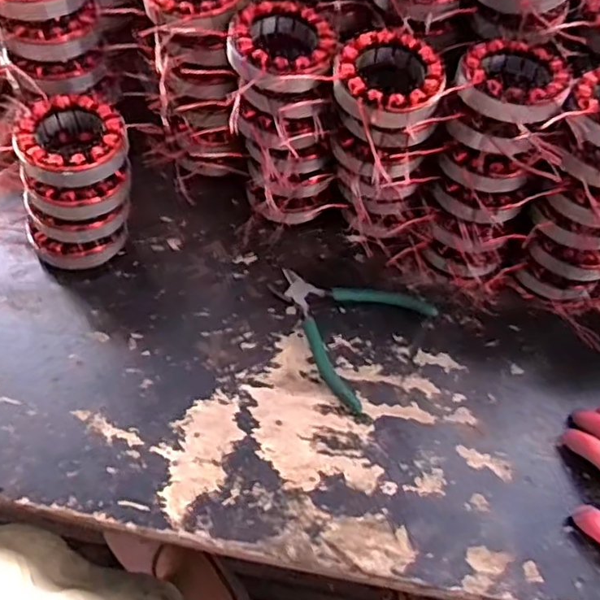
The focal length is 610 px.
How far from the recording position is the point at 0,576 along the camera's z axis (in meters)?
0.44

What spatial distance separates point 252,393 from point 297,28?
0.31 metres

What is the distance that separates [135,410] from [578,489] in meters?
0.36

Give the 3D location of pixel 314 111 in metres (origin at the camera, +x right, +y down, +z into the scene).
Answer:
(0.012, -0.154, 0.503)

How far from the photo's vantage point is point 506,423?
51.9cm

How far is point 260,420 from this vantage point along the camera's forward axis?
1.658 ft

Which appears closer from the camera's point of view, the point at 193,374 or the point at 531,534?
the point at 531,534

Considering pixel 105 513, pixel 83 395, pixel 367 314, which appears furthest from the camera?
pixel 367 314

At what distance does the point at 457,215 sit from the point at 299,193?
5.86 inches

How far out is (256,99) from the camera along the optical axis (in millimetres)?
514

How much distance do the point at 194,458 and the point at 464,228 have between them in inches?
11.94

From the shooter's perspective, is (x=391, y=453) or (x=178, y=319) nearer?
(x=391, y=453)

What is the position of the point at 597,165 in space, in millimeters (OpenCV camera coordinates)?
(233, -105, 481)

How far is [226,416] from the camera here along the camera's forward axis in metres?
0.51

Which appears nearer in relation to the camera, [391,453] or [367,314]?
[391,453]

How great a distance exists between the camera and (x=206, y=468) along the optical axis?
18.82 inches

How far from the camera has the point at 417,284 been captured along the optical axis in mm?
593

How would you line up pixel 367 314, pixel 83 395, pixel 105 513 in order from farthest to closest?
pixel 367 314 → pixel 83 395 → pixel 105 513

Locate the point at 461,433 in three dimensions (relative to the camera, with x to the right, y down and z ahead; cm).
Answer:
(13.4, 11.1, 51.0)

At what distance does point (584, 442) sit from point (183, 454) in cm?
32.1

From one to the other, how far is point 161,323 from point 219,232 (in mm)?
115

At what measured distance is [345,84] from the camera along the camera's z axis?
47.5 centimetres

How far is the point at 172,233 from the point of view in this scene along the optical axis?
607mm
